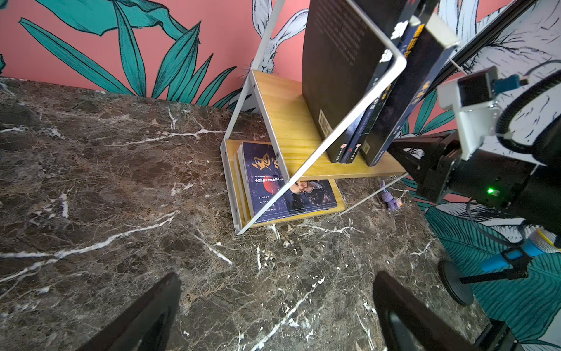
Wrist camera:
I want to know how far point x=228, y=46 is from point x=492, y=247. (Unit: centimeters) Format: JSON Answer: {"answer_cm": 97.0}
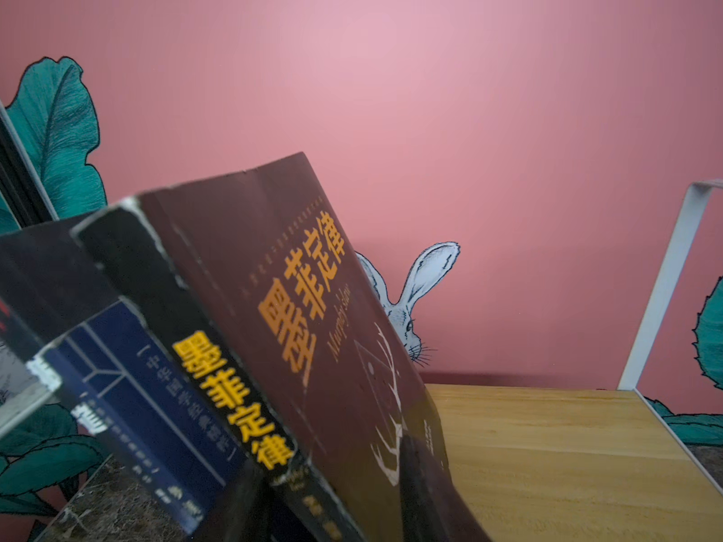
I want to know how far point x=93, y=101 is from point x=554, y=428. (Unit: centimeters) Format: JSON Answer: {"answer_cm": 61.1}
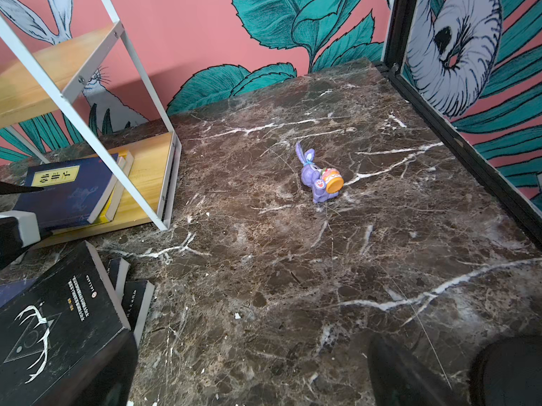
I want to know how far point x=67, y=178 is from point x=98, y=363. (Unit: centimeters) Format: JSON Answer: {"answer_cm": 42.5}
